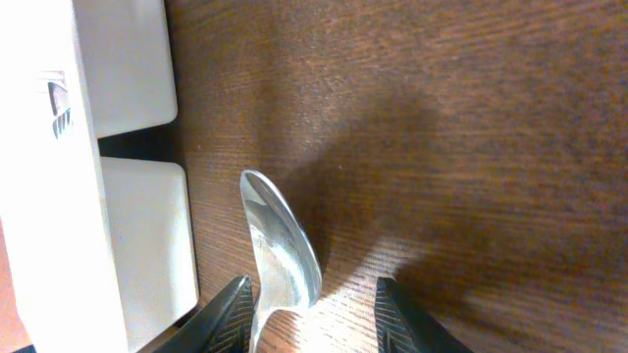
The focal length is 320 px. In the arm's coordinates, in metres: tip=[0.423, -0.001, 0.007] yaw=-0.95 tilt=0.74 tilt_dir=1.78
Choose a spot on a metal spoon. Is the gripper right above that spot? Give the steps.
Metal spoon: at (288, 269)
Going straight down, the gripper lands at: (343, 272)
Error right in the image ~ -0.020 m
Error up in the image ~ -0.003 m
Image right, in the arm's axes = (cos(yaw), sin(yaw)) = (cos(-0.95), sin(-0.95)) = (0.582, -0.813)
Image up, in the arm's axes = (-sin(yaw), cos(yaw)) = (0.813, 0.582)
Move = error right * image right + error up * image up = -0.020 * (0.582, -0.813) + (-0.003) * (0.813, 0.582) = (-0.014, 0.015) m
Target = tip + move = (0.423, -0.001) + (-0.014, 0.015) = (0.409, 0.014) m
Length of the move = sqrt((-0.014)**2 + 0.015**2) = 0.021 m
Lined up (within 0.02 m)? 0.021 >= 0.02, so no
